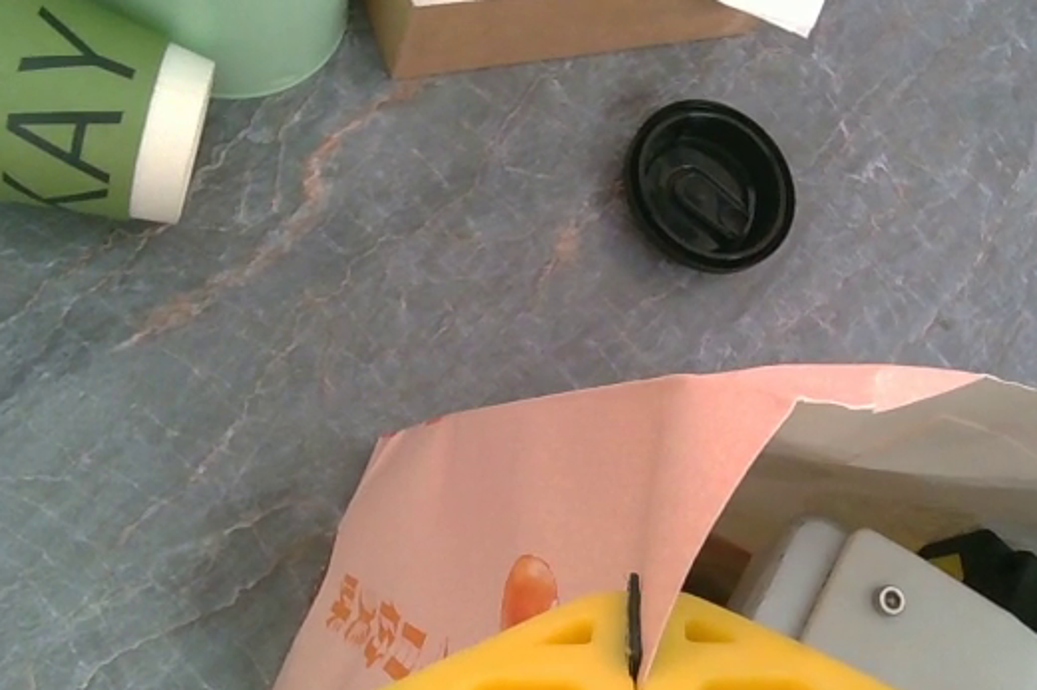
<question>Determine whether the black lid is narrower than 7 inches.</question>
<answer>yes</answer>
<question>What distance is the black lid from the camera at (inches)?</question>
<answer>16.0 inches</answer>
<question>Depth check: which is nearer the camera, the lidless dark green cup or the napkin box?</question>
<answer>the lidless dark green cup</answer>
